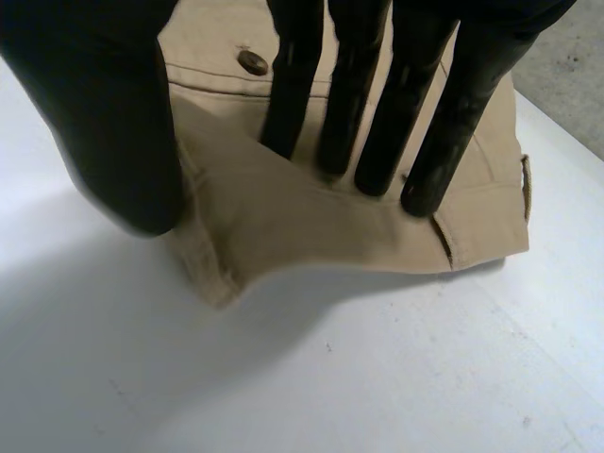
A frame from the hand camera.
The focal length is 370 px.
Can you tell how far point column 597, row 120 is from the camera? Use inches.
22.1

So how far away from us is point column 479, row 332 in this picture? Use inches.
6.7

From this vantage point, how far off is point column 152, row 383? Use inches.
4.0

